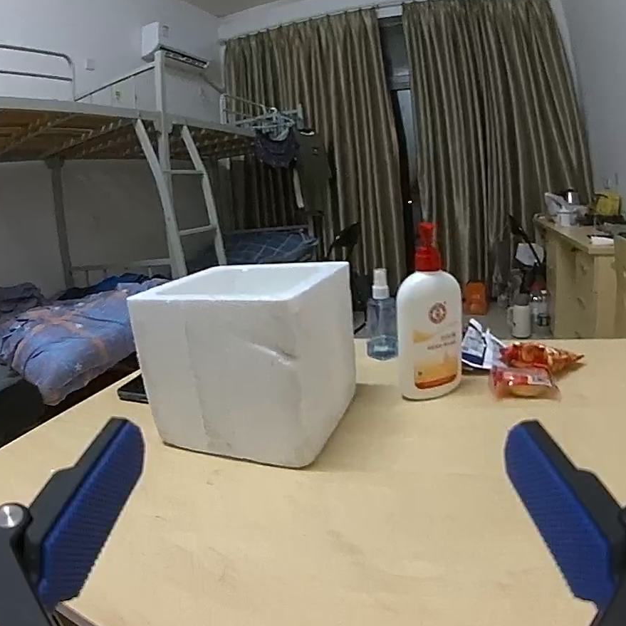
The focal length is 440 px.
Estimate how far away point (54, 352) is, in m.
1.24
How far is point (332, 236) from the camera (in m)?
3.92
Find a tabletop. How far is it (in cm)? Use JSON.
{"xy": [394, 558], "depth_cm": 24.8}
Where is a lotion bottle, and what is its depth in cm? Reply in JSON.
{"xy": [430, 335], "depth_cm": 45.2}
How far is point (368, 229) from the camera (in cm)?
379.1
